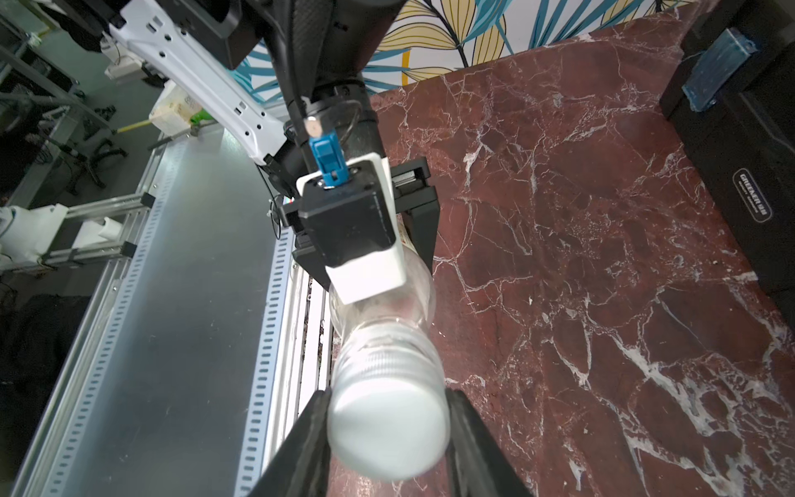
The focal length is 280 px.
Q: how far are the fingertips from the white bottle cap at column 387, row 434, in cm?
About 1.5 cm straight-line.

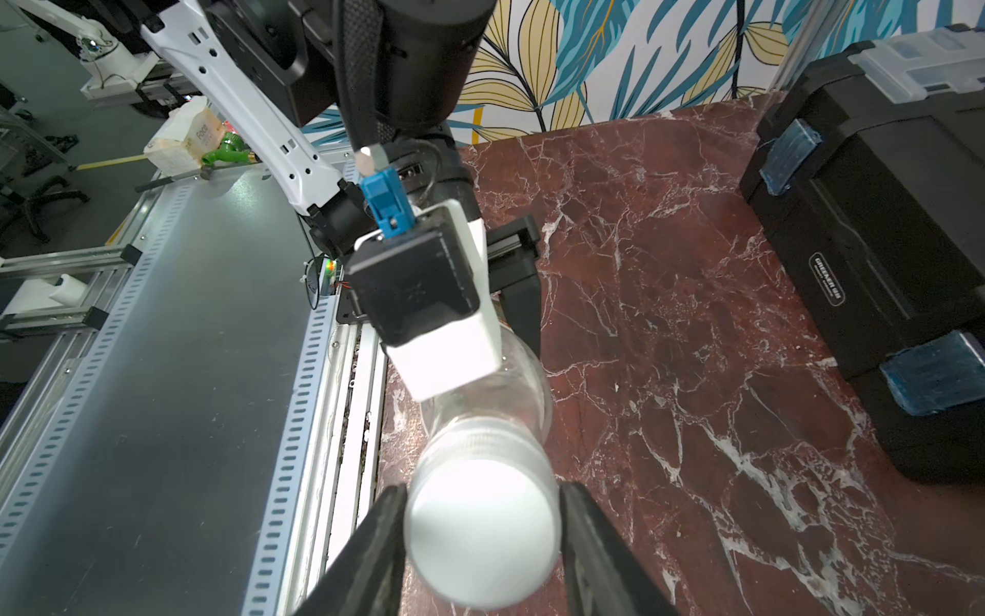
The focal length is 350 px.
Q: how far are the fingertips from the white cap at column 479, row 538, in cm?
About 1.5 cm straight-line.

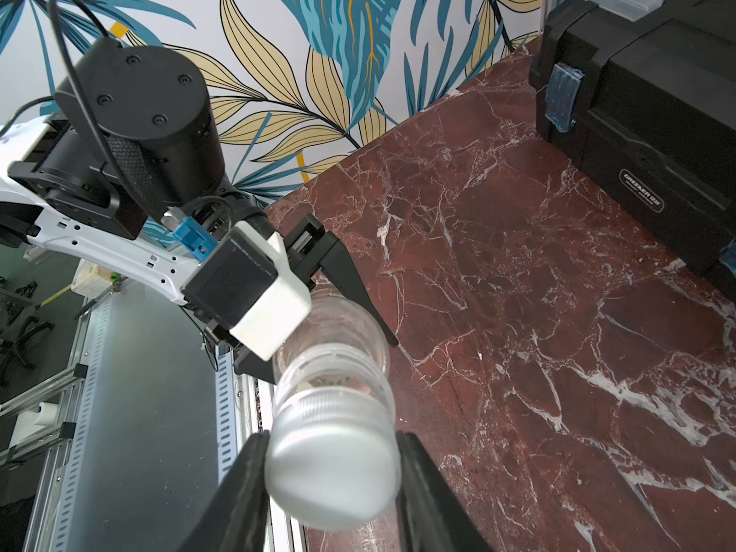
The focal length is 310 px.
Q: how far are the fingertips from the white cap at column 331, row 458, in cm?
About 1.8 cm straight-line.

